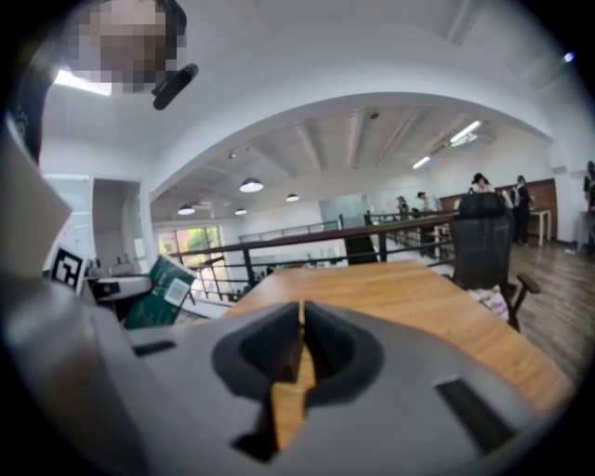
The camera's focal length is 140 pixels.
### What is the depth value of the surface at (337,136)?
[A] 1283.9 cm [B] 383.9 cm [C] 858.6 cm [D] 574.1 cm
B

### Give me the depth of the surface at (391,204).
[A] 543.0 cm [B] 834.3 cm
A

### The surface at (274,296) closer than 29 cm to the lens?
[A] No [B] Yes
A

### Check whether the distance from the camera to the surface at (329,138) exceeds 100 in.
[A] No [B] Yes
B

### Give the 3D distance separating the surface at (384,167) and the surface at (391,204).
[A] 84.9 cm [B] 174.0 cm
B

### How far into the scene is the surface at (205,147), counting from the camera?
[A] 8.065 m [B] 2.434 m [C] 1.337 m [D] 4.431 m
C

